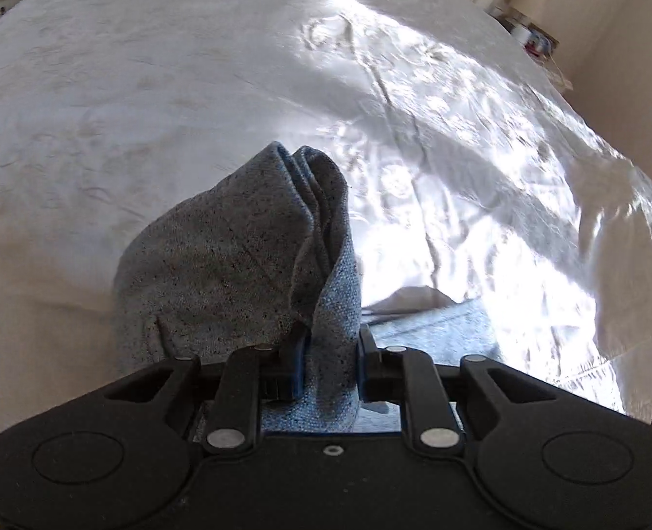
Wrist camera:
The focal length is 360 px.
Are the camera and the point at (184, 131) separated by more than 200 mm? Yes.
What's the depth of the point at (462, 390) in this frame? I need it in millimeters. Depth: 90 mm.
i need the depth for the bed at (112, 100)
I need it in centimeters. About 40.0 cm.
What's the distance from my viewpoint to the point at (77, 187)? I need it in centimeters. 32.3 cm, roughly.
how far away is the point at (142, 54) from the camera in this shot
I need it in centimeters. Depth: 47.2 cm.
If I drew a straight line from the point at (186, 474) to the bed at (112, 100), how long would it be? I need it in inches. Approximately 20.4 in.
